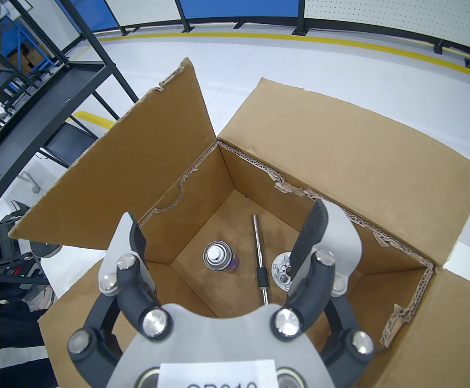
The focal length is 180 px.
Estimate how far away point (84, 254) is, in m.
0.442
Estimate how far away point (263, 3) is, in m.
1.578
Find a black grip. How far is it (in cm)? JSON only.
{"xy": [263, 277], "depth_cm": 30.7}
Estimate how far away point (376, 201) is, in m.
0.185
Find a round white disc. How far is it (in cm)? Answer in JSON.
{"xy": [281, 273], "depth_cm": 31.0}
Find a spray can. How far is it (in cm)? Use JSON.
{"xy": [219, 257], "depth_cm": 24.7}
